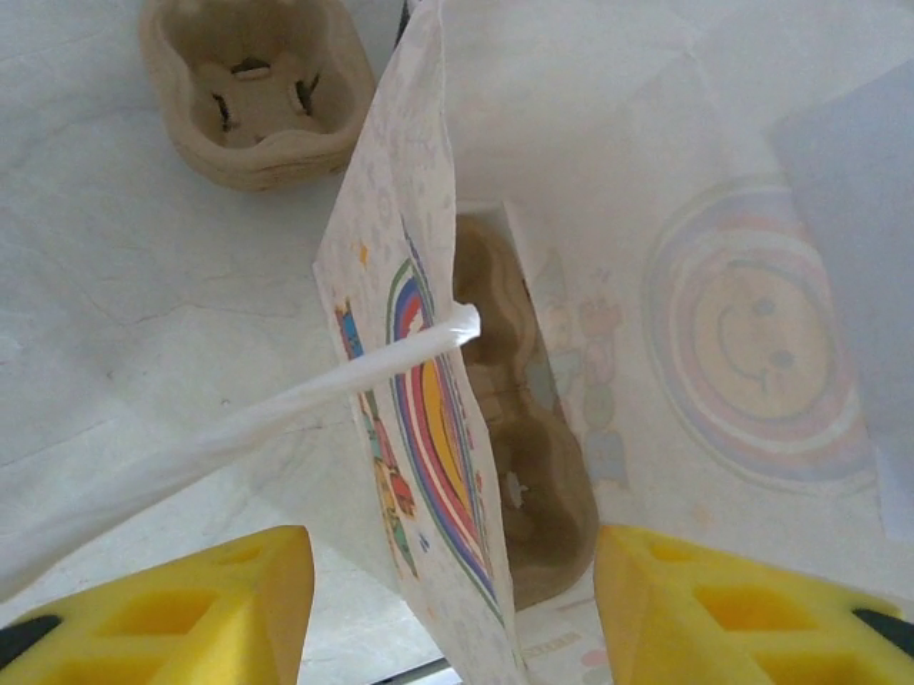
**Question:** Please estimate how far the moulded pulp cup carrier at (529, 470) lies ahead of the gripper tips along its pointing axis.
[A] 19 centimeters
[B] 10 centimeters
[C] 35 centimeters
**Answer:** [A]

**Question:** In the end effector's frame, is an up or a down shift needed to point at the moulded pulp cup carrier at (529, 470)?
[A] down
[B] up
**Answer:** [A]

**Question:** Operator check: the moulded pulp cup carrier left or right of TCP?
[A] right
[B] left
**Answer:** [A]

